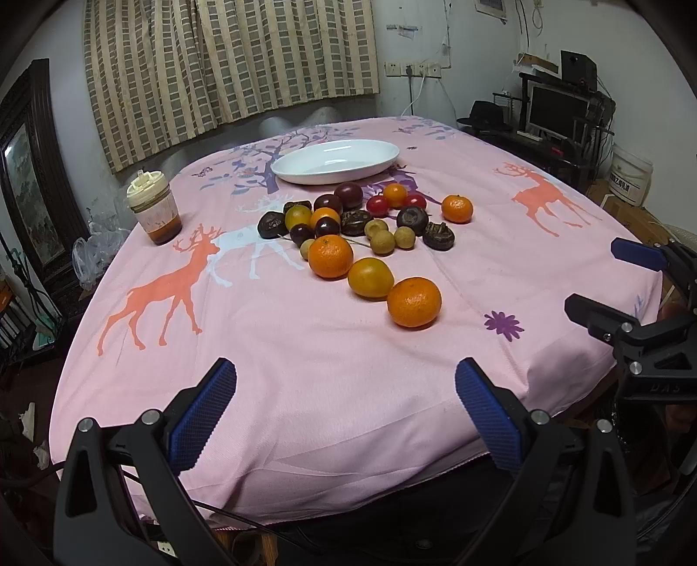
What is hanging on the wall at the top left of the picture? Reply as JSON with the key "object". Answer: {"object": "curtain"}
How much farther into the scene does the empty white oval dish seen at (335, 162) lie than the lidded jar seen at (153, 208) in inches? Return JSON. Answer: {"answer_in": 7.4}
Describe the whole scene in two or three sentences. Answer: A table covered with a pink cloth printed with deer and trees stands in a cluttered room. A mix of orange, green, red and dark fruits or similar items is grouped on it, with an empty dish behind them and a lidded container to the left. Black gripper jaws with blue pads reach in from the edges, and a patterned curtain hangs on the back wall.
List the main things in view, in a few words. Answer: Fruits, oval dish, lidded cup, pink tablecloth, curtain, monitor, bucket, grippers
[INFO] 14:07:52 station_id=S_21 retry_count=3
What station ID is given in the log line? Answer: The station ID is S_21.
